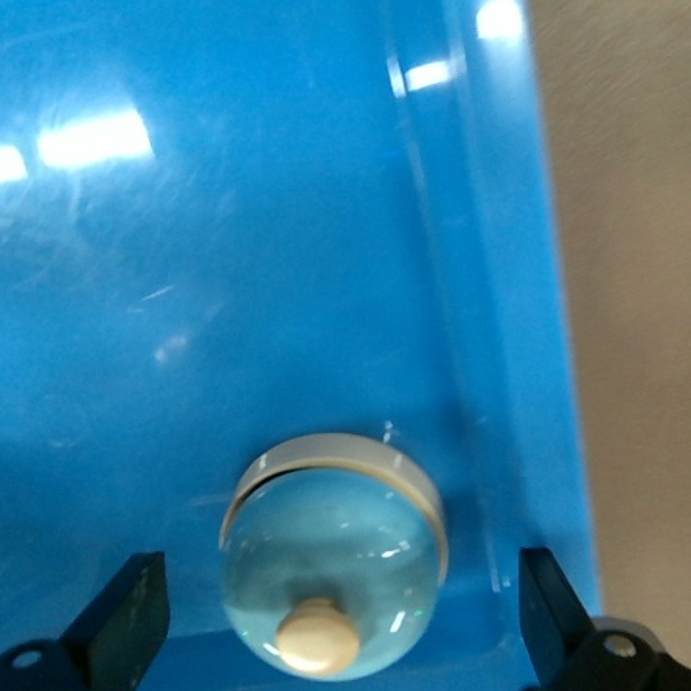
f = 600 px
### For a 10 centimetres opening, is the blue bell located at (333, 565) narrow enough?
Yes

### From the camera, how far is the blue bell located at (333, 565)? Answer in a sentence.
The distance from the camera to the blue bell located at (333, 565) is 14.4 centimetres.

